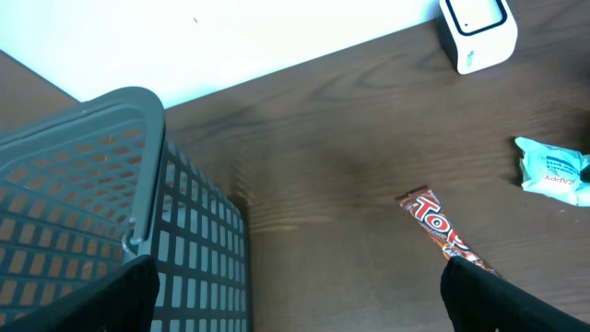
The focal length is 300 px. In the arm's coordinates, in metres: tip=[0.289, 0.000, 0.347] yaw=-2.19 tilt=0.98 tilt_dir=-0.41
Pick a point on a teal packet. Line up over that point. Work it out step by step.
Teal packet: at (551, 164)
Where the gripper would land: (374, 313)
Offset right in the picture ≈ 0.245 m
Offset up in the picture ≈ 0.171 m
Picture right, in the arm's axes = (cos(yaw), sin(yaw)) = (cos(-2.19), sin(-2.19)) = (-0.580, -0.814)
Picture up, in the arm's axes = (-sin(yaw), cos(yaw)) = (0.814, -0.580)
Move = offset right · picture right + offset up · picture up = 0.245 · (-0.580, -0.814) + 0.171 · (0.814, -0.580) = (-0.003, -0.299) m
Target = tip + move = (0.289, 0.000) + (-0.003, -0.299) = (0.286, -0.299) m
Length of the move = √((-0.003)² + (-0.299)²) = 0.299 m
Lined up already (within 0.02 m)? 0.299 ≥ 0.02, so no
